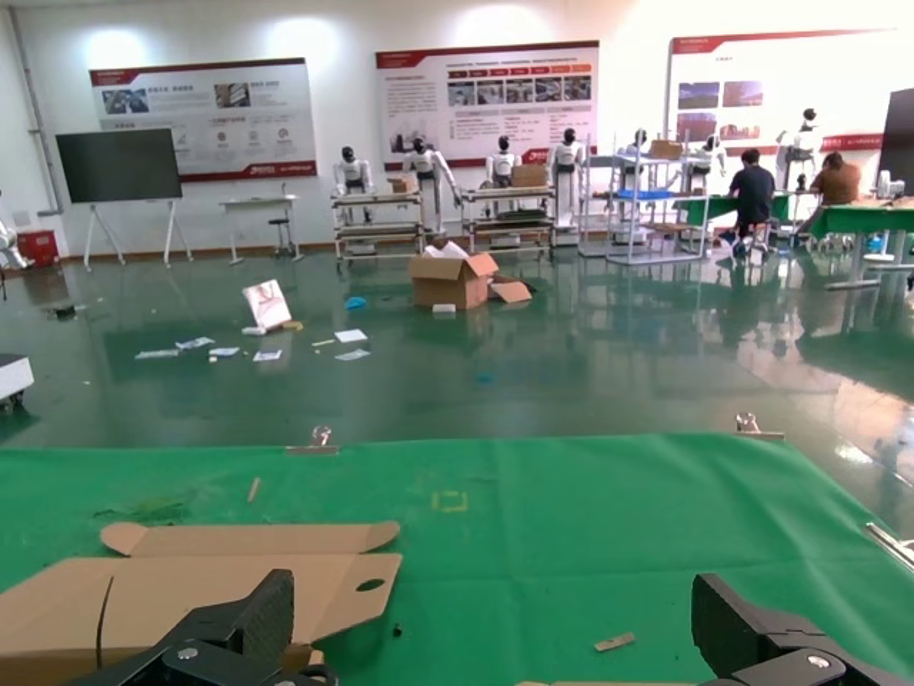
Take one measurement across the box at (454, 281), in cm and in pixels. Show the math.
Actual span ≈ 59.8 cm
Opposite edges: (413, 283), (488, 280)
Span in pixels = sqrt((488 - 413)^2 + (283 - 280)^2) = 75 px
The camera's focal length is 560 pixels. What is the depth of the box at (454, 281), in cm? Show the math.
Distance from the camera = focal length * actual span / span in pixels = 560 * 59.8 / 75 = 446.5 cm
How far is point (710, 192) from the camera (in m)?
6.632
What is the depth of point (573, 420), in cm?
283.6
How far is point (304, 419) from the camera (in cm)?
290.0
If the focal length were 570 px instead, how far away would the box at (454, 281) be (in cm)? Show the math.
Distance from the camera = focal length * actual span / span in pixels = 570 * 59.8 / 75 = 454.5 cm
